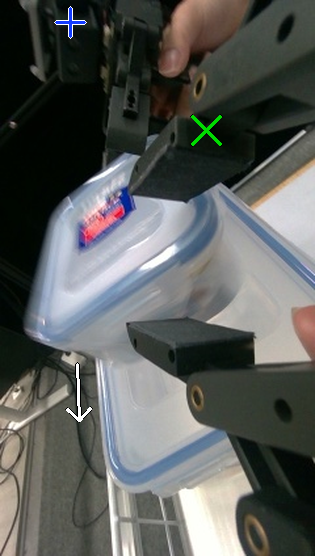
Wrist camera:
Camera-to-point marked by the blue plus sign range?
roughly 203 millimeters
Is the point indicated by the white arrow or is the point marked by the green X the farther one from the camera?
the point indicated by the white arrow
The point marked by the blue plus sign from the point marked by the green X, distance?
roughly 201 millimeters
